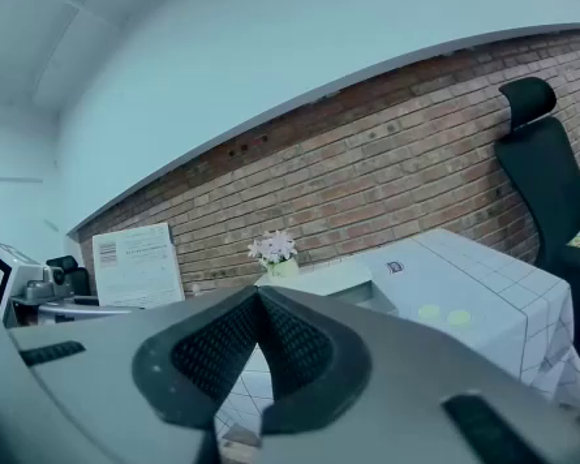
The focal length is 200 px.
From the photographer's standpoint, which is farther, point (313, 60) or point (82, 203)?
point (82, 203)

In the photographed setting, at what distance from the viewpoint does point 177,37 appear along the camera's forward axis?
71.1cm

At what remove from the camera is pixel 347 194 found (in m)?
0.834

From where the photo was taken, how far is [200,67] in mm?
725

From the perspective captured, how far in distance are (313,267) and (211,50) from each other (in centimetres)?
120.4

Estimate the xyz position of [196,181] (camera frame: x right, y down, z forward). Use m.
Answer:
(-0.535, -0.278, 1.014)

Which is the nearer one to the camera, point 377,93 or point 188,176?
point 377,93

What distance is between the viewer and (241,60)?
2.223ft

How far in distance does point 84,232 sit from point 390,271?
2.824m

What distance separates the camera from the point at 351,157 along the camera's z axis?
0.800 meters

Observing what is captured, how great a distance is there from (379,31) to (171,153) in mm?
1148

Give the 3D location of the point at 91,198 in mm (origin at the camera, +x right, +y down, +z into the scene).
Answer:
(-1703, -212, 1176)

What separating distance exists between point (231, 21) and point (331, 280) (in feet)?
4.156

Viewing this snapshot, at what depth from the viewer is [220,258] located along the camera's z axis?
105.4 cm

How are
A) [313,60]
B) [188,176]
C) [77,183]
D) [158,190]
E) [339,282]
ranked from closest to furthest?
[339,282] → [313,60] → [188,176] → [158,190] → [77,183]

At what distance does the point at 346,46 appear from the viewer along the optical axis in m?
0.579

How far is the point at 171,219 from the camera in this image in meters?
1.113

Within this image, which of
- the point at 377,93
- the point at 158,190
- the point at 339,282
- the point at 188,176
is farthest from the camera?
the point at 158,190

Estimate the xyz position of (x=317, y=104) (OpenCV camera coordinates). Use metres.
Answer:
(0.144, -0.567, 0.784)

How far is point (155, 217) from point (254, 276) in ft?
2.640

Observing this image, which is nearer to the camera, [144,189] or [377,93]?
[377,93]

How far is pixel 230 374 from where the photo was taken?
0.257 feet

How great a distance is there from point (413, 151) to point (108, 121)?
2.007 meters
